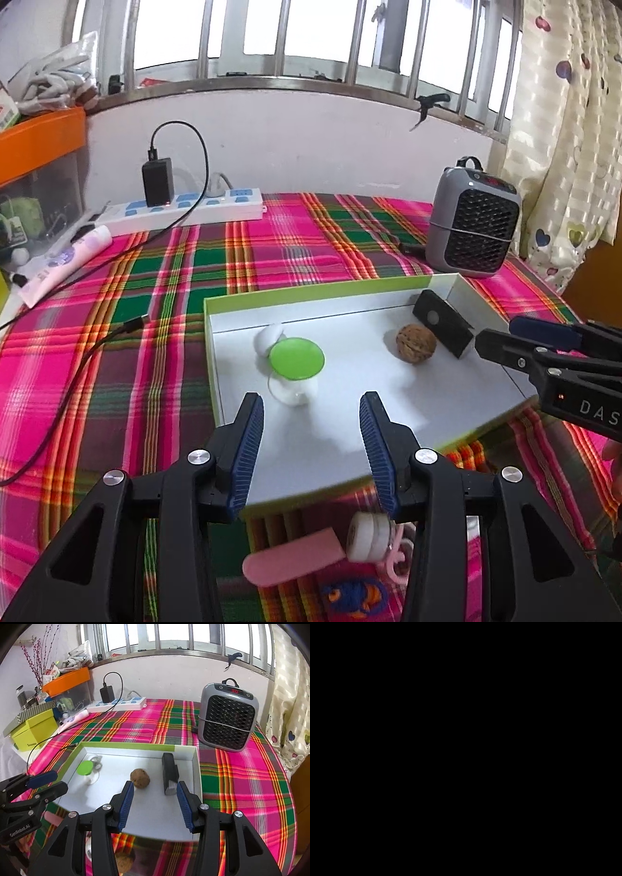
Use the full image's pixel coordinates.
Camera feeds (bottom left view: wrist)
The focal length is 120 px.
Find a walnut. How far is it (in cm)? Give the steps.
Position in the image: (139, 778)
Endpoints: (134, 769), (146, 787)
Size in pixels = sqrt((146 - 134)^2 + (787 - 769)^2) = 22 px
Real size ≈ 3.1 cm
Depth = focal length * real size / size in pixels = 120 * 3.1 / 22 = 16.9 cm
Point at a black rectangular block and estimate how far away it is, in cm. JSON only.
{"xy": [169, 773], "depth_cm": 16.6}
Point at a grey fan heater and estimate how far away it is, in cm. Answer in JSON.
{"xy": [229, 717], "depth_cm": 17.3}
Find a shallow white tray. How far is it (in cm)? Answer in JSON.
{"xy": [195, 771], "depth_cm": 17.8}
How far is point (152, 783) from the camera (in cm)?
18.7
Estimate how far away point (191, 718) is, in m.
0.328
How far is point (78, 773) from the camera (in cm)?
17.2
